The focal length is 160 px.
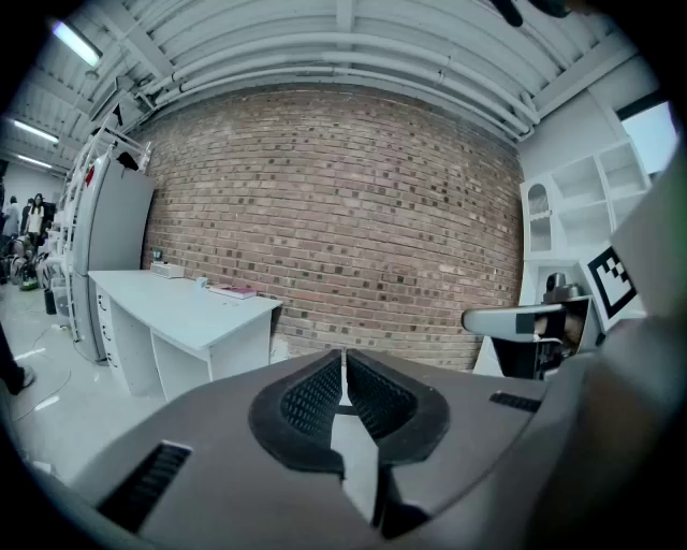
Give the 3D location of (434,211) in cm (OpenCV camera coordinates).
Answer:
(61.1, -40.6, 95.0)

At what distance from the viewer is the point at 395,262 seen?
37.47 inches

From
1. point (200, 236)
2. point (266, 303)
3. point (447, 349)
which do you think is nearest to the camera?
point (266, 303)

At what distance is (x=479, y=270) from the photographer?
975mm

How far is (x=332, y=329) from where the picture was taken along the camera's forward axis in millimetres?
953

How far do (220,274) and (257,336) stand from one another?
54.7 centimetres

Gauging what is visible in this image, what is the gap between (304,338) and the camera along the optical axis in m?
0.949

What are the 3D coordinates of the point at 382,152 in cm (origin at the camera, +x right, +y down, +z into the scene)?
(27.5, -81.0, 92.5)

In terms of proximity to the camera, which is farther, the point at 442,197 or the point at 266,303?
the point at 442,197

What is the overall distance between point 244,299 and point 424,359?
3.967 feet

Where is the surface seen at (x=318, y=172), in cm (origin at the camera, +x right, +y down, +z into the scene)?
(-14.7, -62.9, 91.8)

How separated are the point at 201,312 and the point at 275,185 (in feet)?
2.713

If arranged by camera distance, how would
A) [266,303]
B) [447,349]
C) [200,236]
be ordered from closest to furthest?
[266,303]
[200,236]
[447,349]

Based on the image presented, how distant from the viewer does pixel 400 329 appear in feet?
3.171

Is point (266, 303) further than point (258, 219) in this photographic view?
No

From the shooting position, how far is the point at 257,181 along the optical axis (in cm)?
90.7

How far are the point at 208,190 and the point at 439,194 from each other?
1.622m

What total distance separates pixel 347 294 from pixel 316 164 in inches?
33.18

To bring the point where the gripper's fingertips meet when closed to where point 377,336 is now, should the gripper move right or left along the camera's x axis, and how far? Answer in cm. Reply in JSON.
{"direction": "right", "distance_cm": 21.5}

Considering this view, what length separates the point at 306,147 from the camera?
909mm

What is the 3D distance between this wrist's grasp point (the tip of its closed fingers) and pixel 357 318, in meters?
0.880

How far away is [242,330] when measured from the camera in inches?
21.22

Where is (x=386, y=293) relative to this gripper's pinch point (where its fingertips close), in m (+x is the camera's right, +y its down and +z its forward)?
(0.266, 0.076, 0.846)

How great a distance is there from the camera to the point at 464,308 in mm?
980

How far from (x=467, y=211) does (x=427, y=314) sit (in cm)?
79.7

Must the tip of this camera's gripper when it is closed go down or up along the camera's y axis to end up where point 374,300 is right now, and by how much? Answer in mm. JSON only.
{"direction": "down", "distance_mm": 114}
